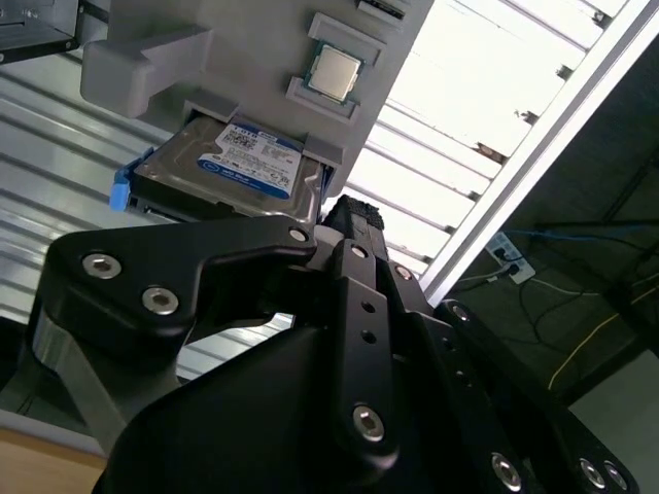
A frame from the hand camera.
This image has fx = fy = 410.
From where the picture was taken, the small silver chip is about 30.5 cm away.
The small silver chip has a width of 3.3 cm.
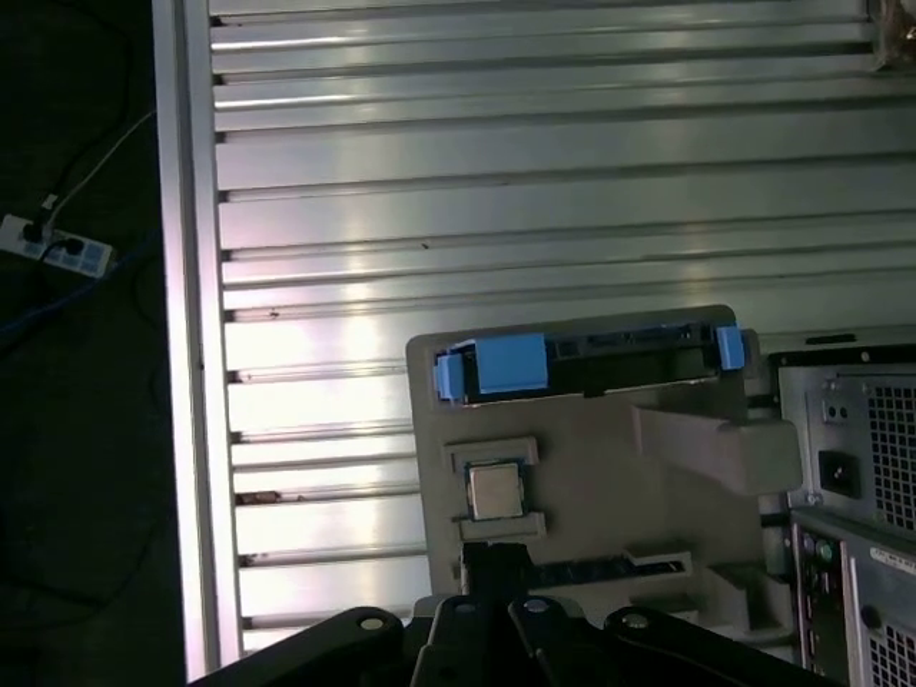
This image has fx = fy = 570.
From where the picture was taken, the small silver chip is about 35.0 cm away.
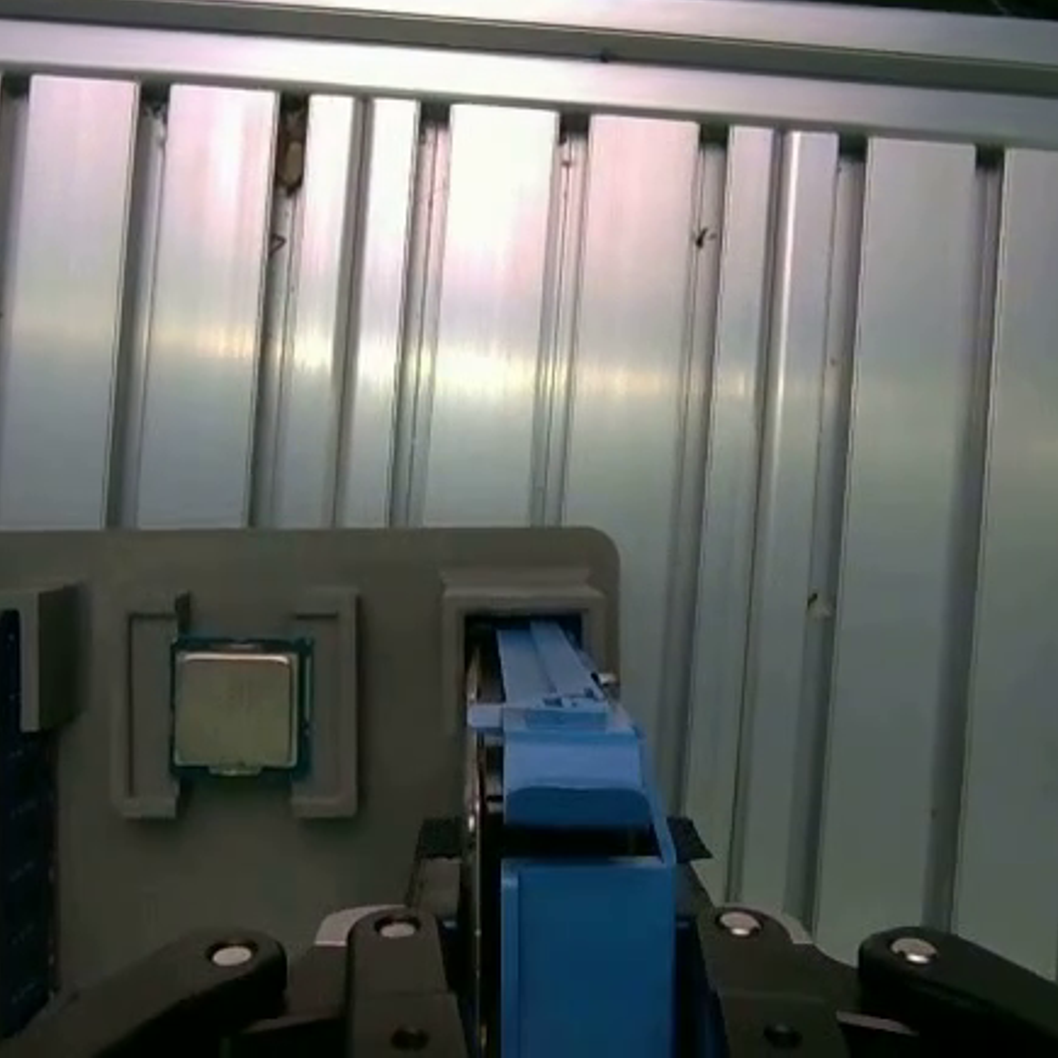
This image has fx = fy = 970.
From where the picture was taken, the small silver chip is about 25.0 cm away.
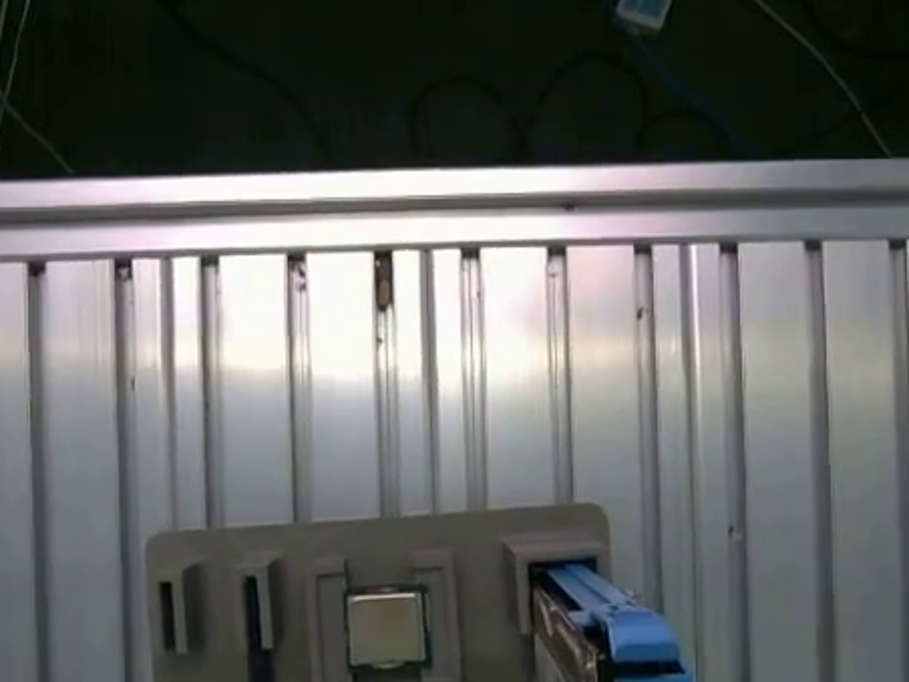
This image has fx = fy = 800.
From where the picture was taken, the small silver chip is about 34.3 cm away.
